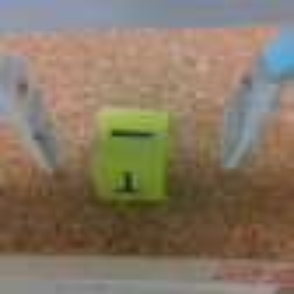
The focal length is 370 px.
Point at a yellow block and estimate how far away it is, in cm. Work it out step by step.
Pixel: (127, 159)
Opposite edges: (92, 154), (166, 154)
Size in pixels = 166 − 92 = 74 px
Actual size ≈ 3.0 cm
Distance from the camera = focal length × actual size ÷ size in pixels = 370 × 3.0 ÷ 74 = 15.0 cm
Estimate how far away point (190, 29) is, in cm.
25.5
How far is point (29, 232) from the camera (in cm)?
17.2
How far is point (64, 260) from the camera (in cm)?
17.4
